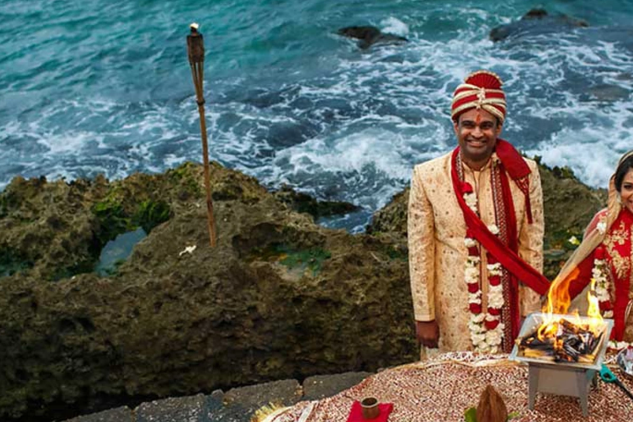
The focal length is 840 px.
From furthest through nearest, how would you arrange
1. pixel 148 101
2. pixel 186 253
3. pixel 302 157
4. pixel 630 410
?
pixel 148 101
pixel 302 157
pixel 186 253
pixel 630 410

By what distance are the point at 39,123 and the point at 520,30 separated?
9.75 metres

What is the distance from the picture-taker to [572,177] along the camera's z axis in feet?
27.6

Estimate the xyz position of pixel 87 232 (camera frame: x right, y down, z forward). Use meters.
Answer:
(-2.15, 0.21, 8.03)

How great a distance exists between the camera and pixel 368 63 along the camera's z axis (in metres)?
16.6

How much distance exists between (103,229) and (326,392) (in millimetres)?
3602

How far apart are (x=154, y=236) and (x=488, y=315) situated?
3439 millimetres

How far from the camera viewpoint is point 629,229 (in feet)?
14.3

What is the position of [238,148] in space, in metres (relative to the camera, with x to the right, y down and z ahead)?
(-1.22, -0.97, 13.36)

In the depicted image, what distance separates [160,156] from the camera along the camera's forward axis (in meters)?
13.5

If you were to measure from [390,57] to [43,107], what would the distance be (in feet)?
22.3

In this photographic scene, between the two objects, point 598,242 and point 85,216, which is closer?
point 598,242

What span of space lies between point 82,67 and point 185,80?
105 inches

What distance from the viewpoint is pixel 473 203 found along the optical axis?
4.56 meters

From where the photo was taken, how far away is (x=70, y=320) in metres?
6.58

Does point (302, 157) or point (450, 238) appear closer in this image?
point (450, 238)

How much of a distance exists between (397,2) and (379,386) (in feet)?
54.9

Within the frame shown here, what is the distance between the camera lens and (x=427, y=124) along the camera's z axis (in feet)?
44.9

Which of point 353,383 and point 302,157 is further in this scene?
point 302,157

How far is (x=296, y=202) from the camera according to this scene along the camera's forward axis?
33.3 ft

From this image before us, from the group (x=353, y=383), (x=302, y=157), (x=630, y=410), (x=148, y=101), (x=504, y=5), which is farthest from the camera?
(x=504, y=5)

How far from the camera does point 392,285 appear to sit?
6.71 meters

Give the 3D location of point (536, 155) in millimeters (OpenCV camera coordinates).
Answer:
(3113, -787, 11812)
